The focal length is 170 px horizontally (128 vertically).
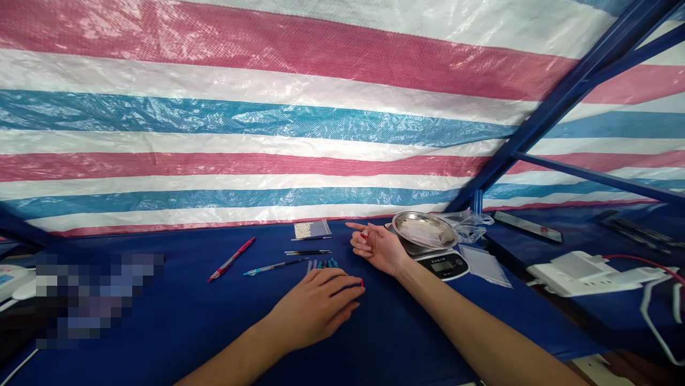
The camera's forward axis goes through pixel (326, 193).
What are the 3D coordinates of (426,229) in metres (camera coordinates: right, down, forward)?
(0.268, 0.130, 0.449)

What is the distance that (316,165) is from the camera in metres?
0.42

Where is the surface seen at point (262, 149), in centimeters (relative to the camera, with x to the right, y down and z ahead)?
(-14.5, -13.1, 38.0)

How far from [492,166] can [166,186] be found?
32.60 inches

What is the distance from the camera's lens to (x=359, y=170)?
0.43 metres

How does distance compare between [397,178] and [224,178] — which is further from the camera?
[397,178]

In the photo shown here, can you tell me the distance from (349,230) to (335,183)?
0.606 ft

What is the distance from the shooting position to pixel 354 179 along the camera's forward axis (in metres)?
0.48

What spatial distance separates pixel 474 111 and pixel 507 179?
39.0cm

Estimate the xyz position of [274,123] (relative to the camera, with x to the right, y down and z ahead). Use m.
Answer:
(-0.105, -0.187, 0.344)

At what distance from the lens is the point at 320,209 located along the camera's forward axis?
20.48 inches

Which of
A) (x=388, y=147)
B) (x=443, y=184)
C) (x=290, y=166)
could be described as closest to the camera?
(x=388, y=147)

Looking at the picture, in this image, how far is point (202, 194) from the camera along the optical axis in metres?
0.45

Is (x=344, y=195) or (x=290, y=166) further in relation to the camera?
(x=344, y=195)

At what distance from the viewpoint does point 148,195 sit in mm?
432

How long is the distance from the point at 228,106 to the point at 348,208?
434 millimetres

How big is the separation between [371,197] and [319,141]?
26.6 centimetres

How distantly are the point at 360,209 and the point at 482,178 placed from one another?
1.127 feet

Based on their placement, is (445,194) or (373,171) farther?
(445,194)

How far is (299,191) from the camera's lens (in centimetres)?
48.0

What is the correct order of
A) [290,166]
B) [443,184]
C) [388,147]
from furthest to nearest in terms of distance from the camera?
[443,184] > [290,166] > [388,147]

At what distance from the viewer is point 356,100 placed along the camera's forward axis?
320 mm

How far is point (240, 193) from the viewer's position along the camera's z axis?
46.1 cm
